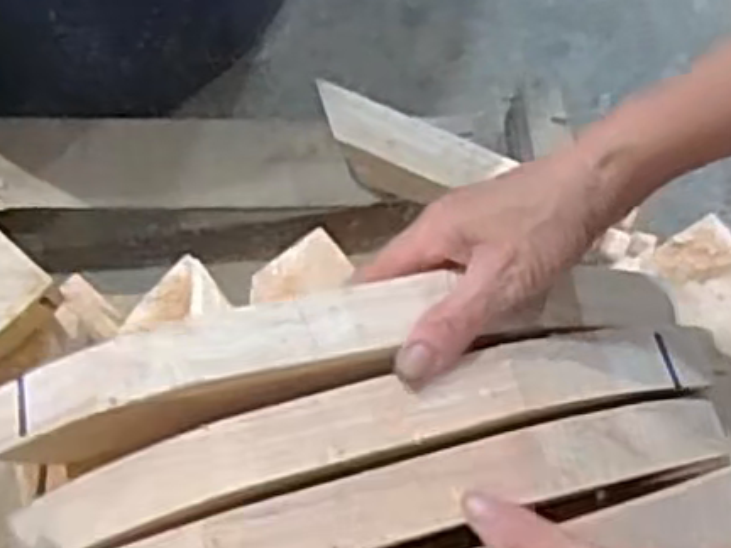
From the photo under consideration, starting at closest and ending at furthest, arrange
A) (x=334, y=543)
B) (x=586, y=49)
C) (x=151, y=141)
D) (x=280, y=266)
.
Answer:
(x=334, y=543), (x=280, y=266), (x=151, y=141), (x=586, y=49)

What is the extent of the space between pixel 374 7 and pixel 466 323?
2.213ft

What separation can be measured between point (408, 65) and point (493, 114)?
0.331ft

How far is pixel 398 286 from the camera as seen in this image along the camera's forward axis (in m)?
0.481

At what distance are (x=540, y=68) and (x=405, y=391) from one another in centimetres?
66.6

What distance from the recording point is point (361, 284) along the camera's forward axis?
19.10 inches

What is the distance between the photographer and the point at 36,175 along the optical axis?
3.035 feet

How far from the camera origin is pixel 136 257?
1.024 m

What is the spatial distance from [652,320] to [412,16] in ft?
2.058

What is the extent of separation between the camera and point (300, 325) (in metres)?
0.472

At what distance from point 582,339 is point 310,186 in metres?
0.495

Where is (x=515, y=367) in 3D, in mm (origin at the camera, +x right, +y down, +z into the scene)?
(64, 40, 471)

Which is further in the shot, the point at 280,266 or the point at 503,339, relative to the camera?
the point at 280,266

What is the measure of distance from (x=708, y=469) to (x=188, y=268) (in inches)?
10.95

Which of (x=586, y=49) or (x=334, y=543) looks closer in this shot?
(x=334, y=543)

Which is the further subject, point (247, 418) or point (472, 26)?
point (472, 26)

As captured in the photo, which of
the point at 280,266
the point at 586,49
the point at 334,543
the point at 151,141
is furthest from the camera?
the point at 586,49

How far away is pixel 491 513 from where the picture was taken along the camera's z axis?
443 mm

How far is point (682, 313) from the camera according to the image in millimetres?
581

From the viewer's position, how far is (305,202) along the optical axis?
954 millimetres

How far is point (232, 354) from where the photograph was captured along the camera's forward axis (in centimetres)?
46.8

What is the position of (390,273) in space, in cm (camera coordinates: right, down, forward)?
(1.1, 0.0, 49.0)

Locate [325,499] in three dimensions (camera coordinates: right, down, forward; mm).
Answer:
(-16, 93, 449)
